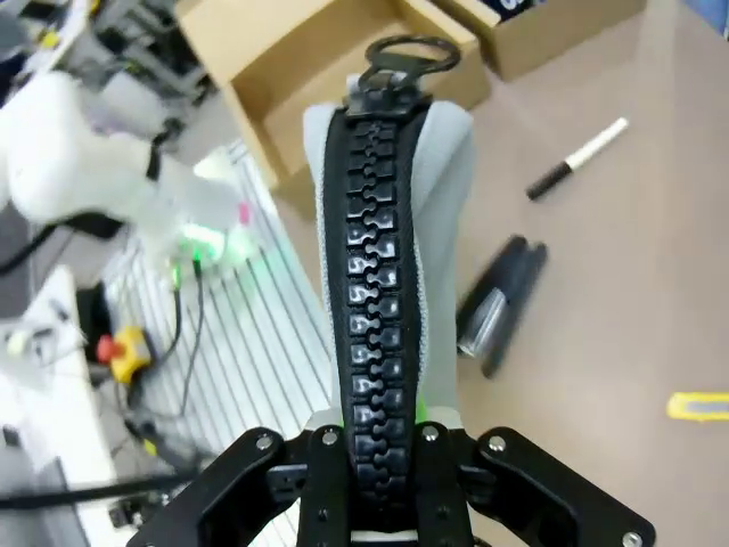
Find the depth of the marker pen @ (575, 160). In mm, please. Answer in a sentence. Answer: The distance from the camera to the marker pen @ (575, 160) is 347 millimeters.
Compute the depth of pixel (198, 84) in camera coordinates. In mm, please. Answer in a sentence. Answer: Pixel (198, 84) sits 1882 millimeters from the camera.
hey which is further back, pixel (560, 90) or pixel (228, 157)
Answer in a sentence. Answer: Of pixel (560, 90) and pixel (228, 157), the one with the larger depth is pixel (228, 157).
Guess how far pixel (17, 169) is from the lens. In mm, please. Answer in a sentence. Answer: The estimated depth of pixel (17, 169) from the camera is 322 millimeters.
Let me know the depth of pixel (276, 188). In mm, please. Answer in a sentence. Answer: Measured from the camera, pixel (276, 188) is 377 millimeters away.
